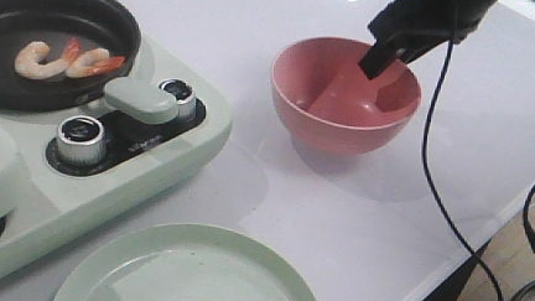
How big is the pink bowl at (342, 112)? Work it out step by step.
Physical size ≈ 12.6 cm
Edges: (275, 61), (401, 128)
Size in pixels = √((401 − 275)² + (128 − 61)²) = 143 px
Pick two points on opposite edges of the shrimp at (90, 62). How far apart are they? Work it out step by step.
Physical size ≈ 4.3 cm
Edges: (67, 68), (118, 56)
Size in pixels = √((118 − 67)² + (68 − 56)²) = 52 px
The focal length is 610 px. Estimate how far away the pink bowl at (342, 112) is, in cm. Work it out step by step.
Distance from the camera = focal length × physical size / size in pixels = 610 × 12.6 / 143 = 53.7 cm
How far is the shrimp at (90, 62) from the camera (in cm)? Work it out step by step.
Distance from the camera = focal length × physical size / size in pixels = 610 × 4.3 / 52 = 50.4 cm
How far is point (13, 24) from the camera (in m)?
0.54
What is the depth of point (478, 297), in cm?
149.8
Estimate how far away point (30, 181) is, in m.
0.41
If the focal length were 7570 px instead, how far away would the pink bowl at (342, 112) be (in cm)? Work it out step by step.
Distance from the camera = focal length × physical size / size in pixels = 7570 × 12.6 / 143 = 667.0 cm
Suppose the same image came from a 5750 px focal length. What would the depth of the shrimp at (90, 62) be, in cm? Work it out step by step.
Distance from the camera = focal length × physical size / size in pixels = 5750 × 4.3 / 52 = 475.5 cm
